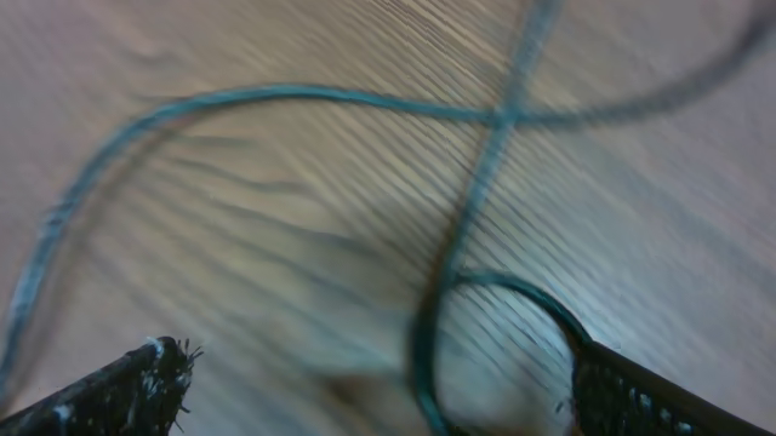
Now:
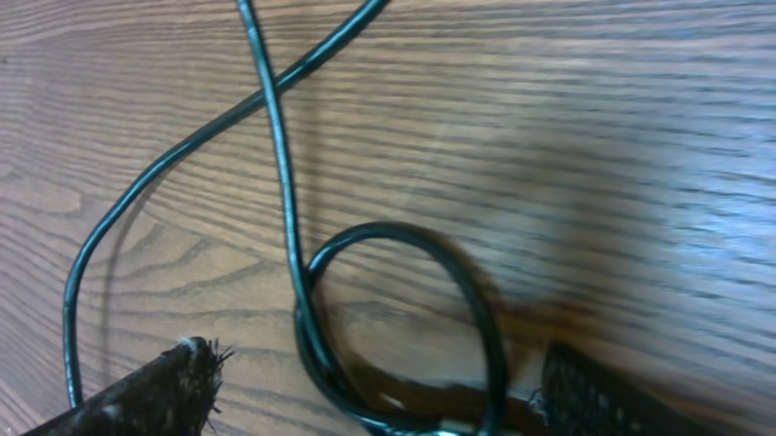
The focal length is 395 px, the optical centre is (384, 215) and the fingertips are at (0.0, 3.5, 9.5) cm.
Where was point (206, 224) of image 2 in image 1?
[310, 174]
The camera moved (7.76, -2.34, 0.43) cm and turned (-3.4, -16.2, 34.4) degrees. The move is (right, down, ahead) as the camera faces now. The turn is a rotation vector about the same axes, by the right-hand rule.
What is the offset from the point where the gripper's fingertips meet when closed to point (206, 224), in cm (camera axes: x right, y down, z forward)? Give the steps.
Same point in image 1: (310, 174)
Lens distortion: small
With the camera's turn undone = (310, 174) rotated by (3.4, 16.2, -34.4) degrees = (399, 168)
Disparity in x = 399 - 206 = 193 px
Pixels from centre = 399 - 384 = 15 px
Depth = (focal length × move right - pixels from centre × move ahead) / disparity = (395 × 7.76 - 15 × 0.43) / 193 = (3065.2 - 6.45) / 193 = 3058.75 / 193 = 15.8 cm
Right of the camera = (x - centre x) × depth / focal length = (206 - 384) × 15.8 / 395 = -7.1 cm
Down from the camera = (y - centre y) × depth / focal length = (224 - 215) × 15.8 / 395 = 0.4 cm
Offset = (right, down, depth) - fingertips = (-7.1, 0.4, 15.8) - (0.0, 3.5, 9.5) = (-7.1, -3.1, 6.3) cm
Between the fingers? no
